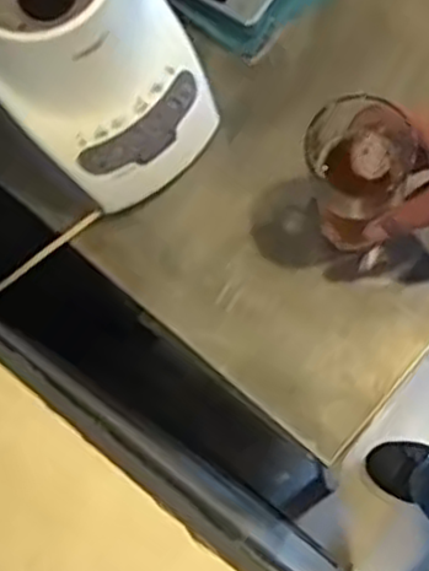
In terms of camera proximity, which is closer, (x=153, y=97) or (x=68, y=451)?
(x=68, y=451)

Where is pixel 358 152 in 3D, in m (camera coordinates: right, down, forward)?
(0.109, -0.100, 0.646)

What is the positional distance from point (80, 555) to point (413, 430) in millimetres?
1202

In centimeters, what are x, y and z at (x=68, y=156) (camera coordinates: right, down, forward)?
(-11.1, -9.8, 68.5)

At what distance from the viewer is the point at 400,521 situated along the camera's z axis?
1379mm

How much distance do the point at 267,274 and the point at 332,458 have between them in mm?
171

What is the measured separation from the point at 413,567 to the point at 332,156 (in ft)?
3.069

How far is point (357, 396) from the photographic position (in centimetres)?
69.4

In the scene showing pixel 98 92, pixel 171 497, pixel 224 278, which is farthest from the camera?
pixel 224 278

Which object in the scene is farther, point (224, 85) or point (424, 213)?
point (224, 85)

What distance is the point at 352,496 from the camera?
4.538 feet

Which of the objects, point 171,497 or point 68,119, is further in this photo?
point 68,119

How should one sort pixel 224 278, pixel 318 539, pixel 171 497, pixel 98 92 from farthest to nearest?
pixel 318 539 > pixel 224 278 > pixel 98 92 > pixel 171 497

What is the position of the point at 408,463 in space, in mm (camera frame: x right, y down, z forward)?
(324, 297, 1379)

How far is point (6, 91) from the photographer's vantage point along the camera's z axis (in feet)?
2.149

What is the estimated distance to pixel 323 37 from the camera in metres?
0.788

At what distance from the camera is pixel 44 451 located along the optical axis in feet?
1.931

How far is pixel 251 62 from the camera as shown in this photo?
0.799 meters

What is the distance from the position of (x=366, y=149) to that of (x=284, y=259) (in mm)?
138

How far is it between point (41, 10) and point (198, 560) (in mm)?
410

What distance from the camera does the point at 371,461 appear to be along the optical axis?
4.603 ft

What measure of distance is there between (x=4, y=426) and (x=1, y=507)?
56 millimetres

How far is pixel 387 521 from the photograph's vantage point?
4.520ft
